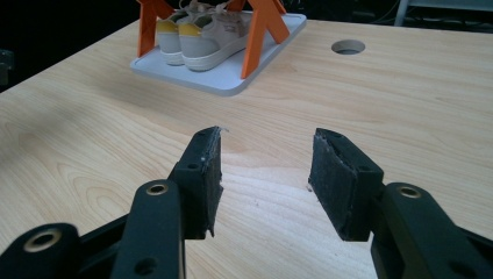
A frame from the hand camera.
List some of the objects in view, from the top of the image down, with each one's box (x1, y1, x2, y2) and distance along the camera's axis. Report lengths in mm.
white sneaker: [156, 0, 213, 65]; 387 mm
white sneaker: [178, 6, 251, 71]; 362 mm

